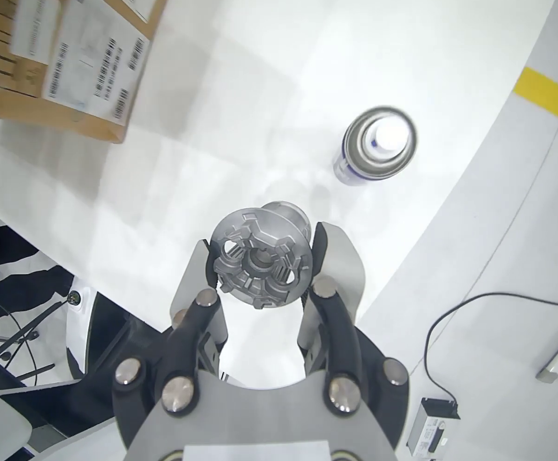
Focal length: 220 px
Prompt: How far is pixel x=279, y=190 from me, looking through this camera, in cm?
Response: 25.0 centimeters

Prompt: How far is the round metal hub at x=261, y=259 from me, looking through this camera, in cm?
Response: 11.7 centimeters

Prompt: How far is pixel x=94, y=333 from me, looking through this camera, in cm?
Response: 62.0 centimeters

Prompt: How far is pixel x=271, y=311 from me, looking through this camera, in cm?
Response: 27.4 centimeters

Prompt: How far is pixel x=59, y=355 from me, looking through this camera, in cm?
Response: 113.2 centimeters

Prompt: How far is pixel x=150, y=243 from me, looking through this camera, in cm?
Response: 29.5 centimeters

